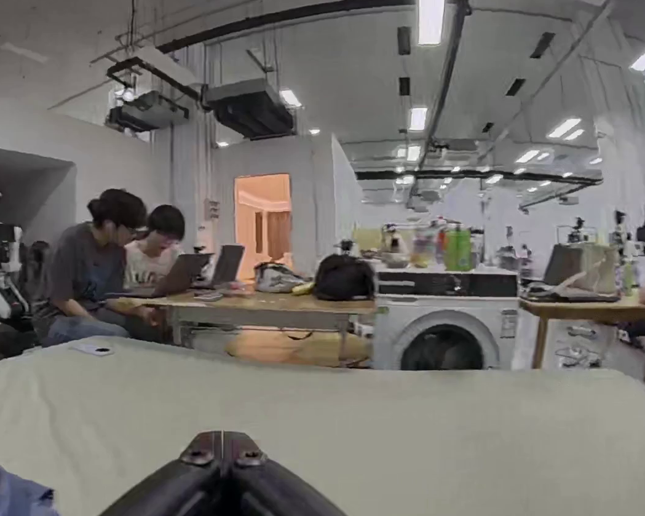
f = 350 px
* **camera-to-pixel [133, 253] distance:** 1.73 meters
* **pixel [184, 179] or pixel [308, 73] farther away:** Pixel [308, 73]
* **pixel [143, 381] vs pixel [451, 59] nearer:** Pixel [143, 381]
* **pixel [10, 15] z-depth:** 3.19 meters
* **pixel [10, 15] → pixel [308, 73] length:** 6.21 meters
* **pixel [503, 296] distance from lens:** 1.26 meters
